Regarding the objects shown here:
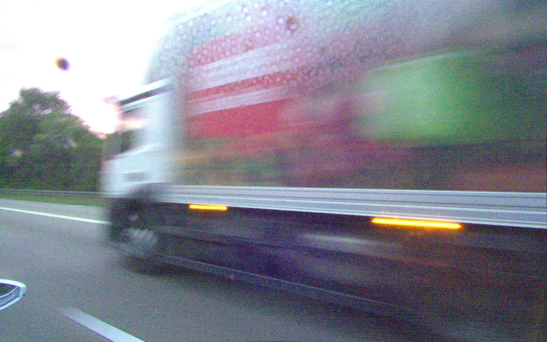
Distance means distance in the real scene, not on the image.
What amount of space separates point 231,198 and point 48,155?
36.7 meters

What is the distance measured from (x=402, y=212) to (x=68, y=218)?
12.9 metres

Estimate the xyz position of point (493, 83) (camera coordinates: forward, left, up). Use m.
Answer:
(2.07, -1.63, 0.66)

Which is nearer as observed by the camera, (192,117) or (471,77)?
(471,77)

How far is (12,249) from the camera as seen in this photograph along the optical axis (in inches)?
245

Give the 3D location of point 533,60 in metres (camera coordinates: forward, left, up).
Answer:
(1.95, -1.81, 0.78)

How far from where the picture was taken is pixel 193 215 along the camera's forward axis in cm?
370

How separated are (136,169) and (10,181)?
45191 millimetres

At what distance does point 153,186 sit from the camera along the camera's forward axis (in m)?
4.44

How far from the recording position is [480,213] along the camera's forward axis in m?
2.00

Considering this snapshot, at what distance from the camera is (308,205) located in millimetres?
2787

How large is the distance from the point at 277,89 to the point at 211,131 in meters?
1.02

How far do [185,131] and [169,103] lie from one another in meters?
0.60

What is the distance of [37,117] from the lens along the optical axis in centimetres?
3276

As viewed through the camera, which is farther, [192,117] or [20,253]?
[20,253]

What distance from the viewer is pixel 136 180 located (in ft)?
15.9

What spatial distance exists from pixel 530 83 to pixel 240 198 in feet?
8.82

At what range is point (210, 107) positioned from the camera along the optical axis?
354cm

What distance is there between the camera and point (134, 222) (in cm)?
463

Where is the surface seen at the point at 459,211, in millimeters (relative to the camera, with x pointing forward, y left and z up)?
(2064, -1369, -252)

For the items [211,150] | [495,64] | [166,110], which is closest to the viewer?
[495,64]

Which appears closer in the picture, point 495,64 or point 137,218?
point 495,64

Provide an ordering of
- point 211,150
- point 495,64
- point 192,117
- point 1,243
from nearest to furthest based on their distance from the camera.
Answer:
point 495,64, point 211,150, point 192,117, point 1,243
